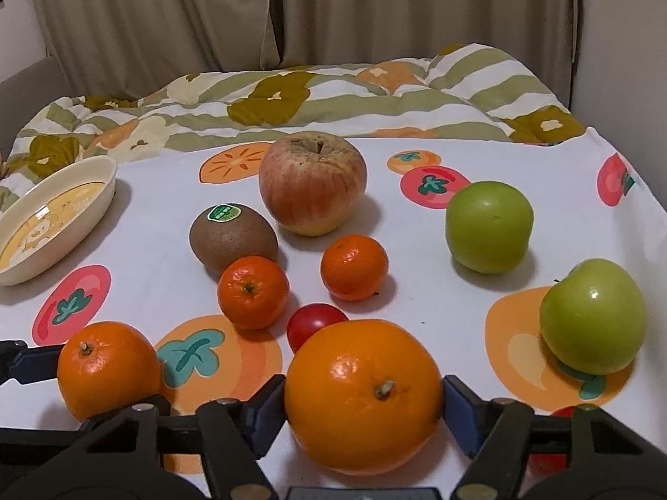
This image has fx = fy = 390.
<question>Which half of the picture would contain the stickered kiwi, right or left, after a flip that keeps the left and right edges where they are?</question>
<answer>left</answer>
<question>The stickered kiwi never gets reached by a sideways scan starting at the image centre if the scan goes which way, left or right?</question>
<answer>right</answer>
